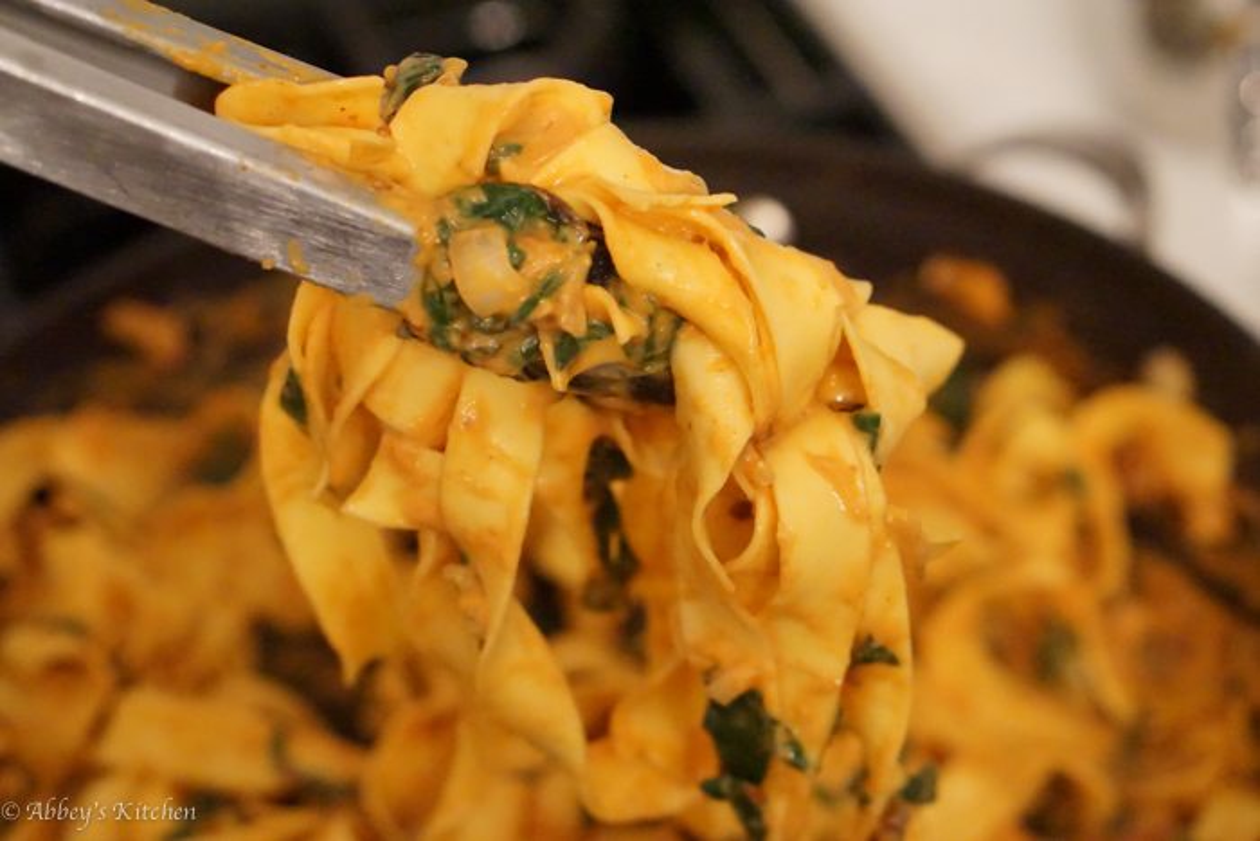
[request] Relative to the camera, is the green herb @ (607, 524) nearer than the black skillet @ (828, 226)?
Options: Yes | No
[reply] Yes
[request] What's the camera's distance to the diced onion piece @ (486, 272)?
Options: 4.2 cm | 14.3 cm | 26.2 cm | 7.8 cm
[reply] 26.2 cm
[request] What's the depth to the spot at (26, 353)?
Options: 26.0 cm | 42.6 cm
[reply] 42.6 cm
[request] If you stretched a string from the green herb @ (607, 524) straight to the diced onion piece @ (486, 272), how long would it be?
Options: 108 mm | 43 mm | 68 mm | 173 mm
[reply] 68 mm
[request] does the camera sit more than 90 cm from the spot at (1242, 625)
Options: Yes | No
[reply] No
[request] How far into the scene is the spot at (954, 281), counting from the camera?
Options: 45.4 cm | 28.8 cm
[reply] 45.4 cm
